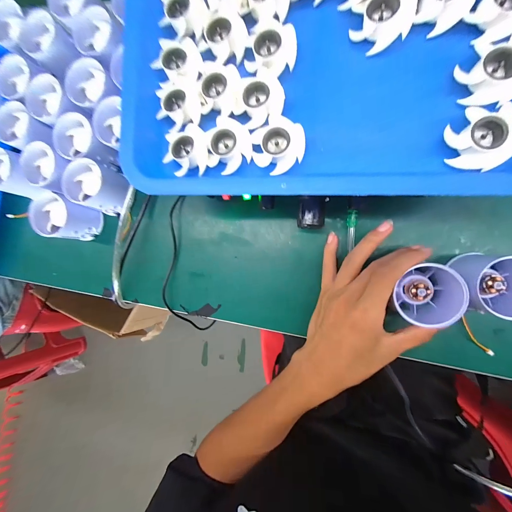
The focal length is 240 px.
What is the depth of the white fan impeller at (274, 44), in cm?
20.2
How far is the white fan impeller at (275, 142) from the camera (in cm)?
20.0
